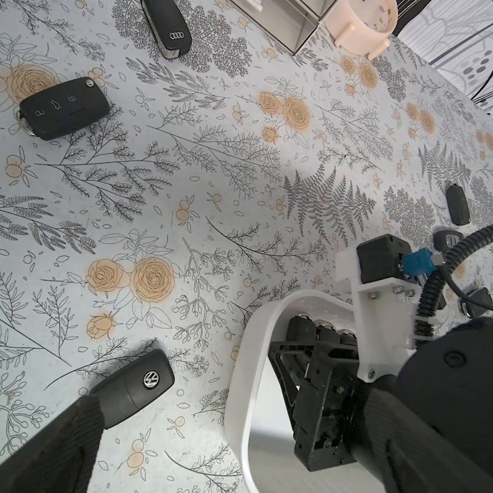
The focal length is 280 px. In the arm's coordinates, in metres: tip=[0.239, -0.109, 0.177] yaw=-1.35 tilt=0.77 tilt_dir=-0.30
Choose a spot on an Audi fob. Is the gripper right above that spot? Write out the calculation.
Audi fob: at (163, 16)
Going straight down, the gripper lands at: (147, 342)
Error right in the image ≈ -0.004 m
Error up in the image ≈ 0.294 m
Image right, in the arm's axes = (cos(yaw), sin(yaw)) = (cos(-1.35), sin(-1.35)) = (0.219, -0.976)
Image up, in the arm's axes = (-sin(yaw), cos(yaw)) = (0.976, 0.219)
Move = error right * image right + error up * image up = -0.004 * (0.219, -0.976) + 0.294 * (0.976, 0.219) = (0.286, 0.068) m
Target = tip + move = (0.239, -0.109) + (0.286, 0.068) = (0.525, -0.041) m
Distance to move = sqrt(0.286^2 + 0.068^2) = 0.294 m
Lined up (within 0.02 m)? 0.294 >= 0.02, so no
